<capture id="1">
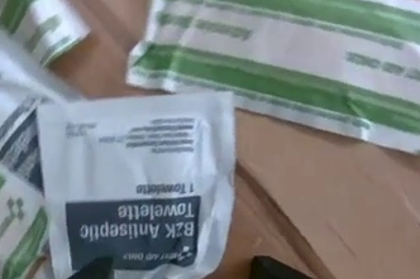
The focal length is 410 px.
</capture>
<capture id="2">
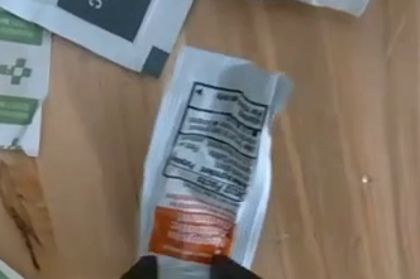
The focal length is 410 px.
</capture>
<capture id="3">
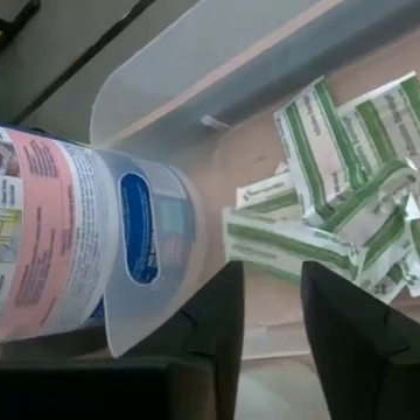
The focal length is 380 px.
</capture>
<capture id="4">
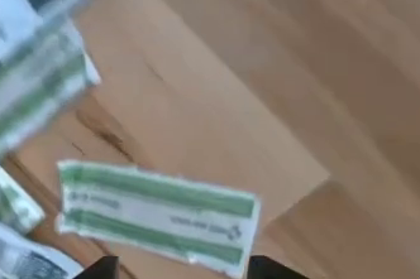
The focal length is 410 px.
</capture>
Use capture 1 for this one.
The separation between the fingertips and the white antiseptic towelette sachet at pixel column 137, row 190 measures 1 in.
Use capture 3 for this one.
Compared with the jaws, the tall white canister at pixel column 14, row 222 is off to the left.
